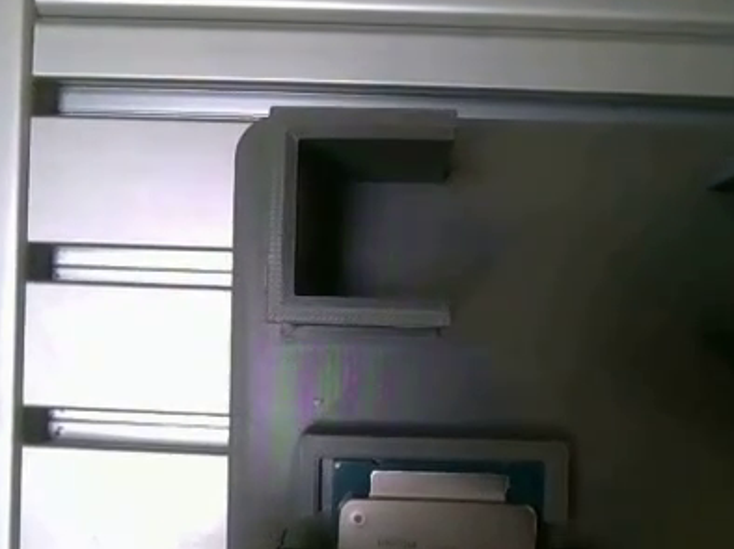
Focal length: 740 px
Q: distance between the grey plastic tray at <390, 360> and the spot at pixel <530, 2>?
approx 9.0 cm
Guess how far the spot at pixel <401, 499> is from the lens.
Maybe 15.2 cm.
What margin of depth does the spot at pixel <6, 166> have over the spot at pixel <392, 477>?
I'd say 2.7 cm.
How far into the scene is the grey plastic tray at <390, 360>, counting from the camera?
The depth is 16.7 cm.
